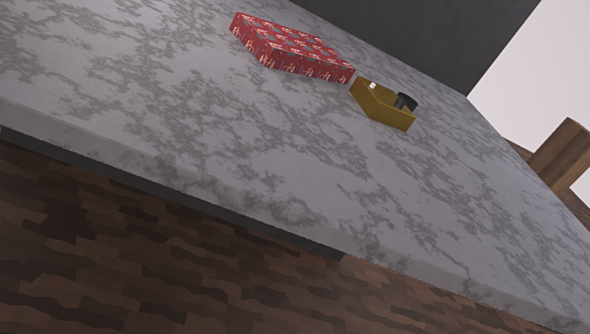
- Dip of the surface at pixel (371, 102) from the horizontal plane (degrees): 90
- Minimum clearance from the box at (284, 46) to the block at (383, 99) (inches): 0.9
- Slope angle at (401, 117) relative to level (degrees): 90
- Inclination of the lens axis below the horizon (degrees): 27
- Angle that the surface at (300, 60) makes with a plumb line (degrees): 0
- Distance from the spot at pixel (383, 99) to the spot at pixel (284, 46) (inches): 8.8
